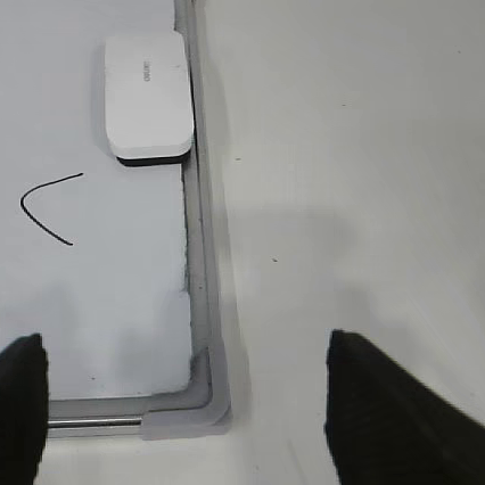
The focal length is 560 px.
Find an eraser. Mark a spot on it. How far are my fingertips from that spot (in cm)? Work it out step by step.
Where the fingertips would meet: pixel (185, 369), depth ≈ 12.1 cm
Eraser: pixel (149, 95), depth ≈ 39.9 cm
Forward = object depth - fingertip depth = 39.9 - 12.1 = 27.8 cm
Right of the fingertips ≈ -2.8 cm
Down from the fingertips ≈ -13.8 cm
Straight-line distance = sqrt(forward^2 + right^2 + down^2) = sqrt(27.8^2 + (-2.8)^2 + (-13.8)^2) = 31.2 cm
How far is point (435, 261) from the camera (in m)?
0.370
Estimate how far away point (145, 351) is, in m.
0.317
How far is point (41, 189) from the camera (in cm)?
38.7
